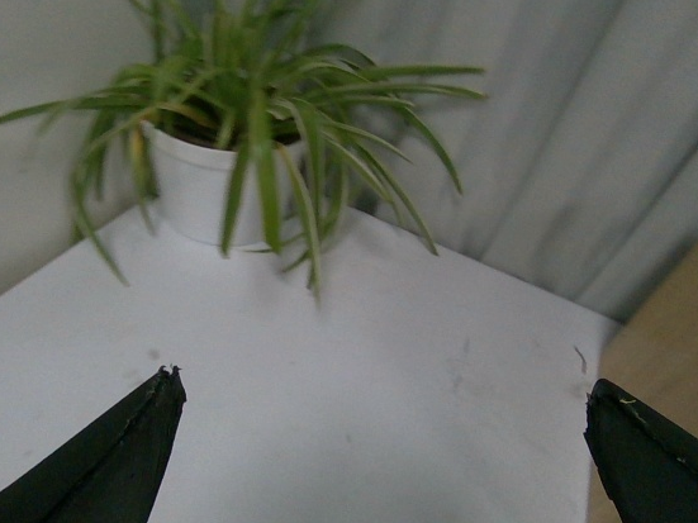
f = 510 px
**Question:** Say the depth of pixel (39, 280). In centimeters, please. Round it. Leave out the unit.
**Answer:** 46

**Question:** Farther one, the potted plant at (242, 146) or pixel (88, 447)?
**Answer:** potted plant at (242, 146)

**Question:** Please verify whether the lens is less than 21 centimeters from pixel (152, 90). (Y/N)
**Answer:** N

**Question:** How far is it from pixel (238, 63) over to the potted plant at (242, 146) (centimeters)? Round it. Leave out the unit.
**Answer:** 11

